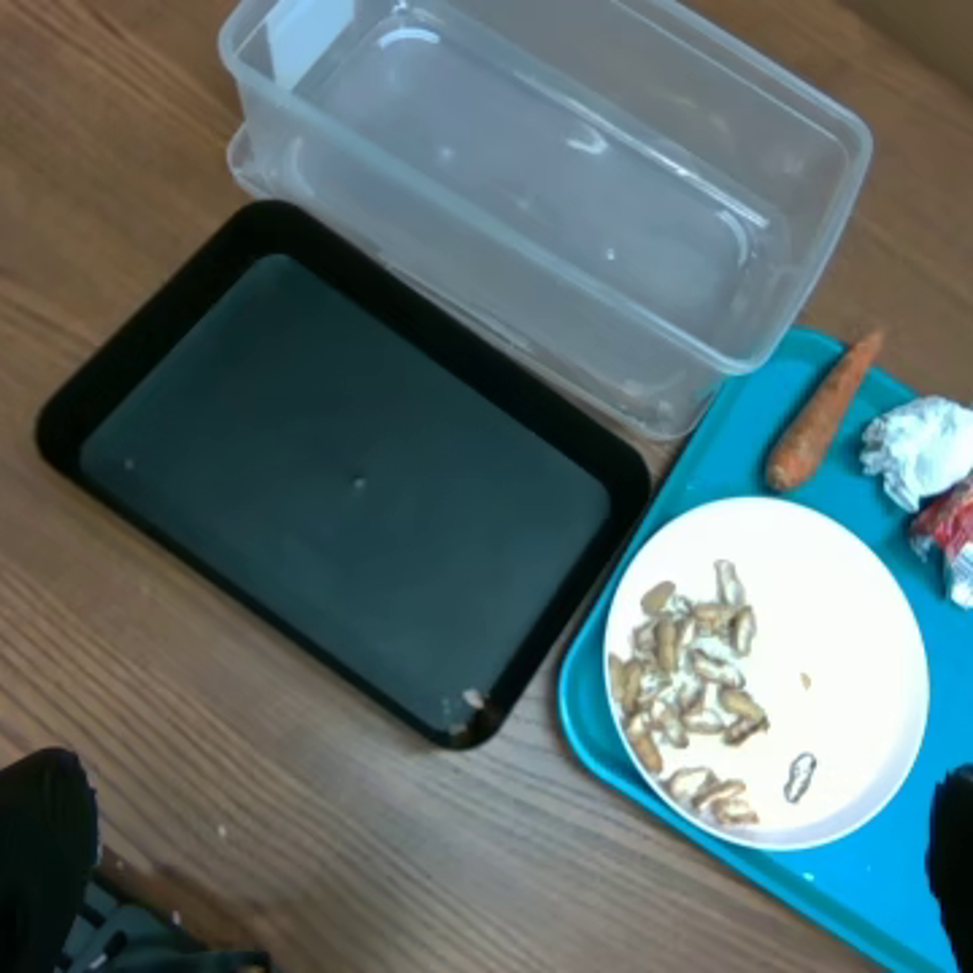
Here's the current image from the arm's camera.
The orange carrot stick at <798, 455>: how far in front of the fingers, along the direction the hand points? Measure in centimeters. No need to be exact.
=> The forward distance from the fingertips along the approach axis to the orange carrot stick at <798, 455> is 39 centimeters.
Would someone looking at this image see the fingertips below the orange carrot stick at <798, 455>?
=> Yes.
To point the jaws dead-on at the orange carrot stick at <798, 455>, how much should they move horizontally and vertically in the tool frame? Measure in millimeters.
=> Aligning the claw with the orange carrot stick at <798, 455> in the gripper's own frame takes 162 millimeters to the right and 132 millimeters down.
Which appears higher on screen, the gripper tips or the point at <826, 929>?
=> In the shot, the gripper tips appear higher than the point at <826, 929>.
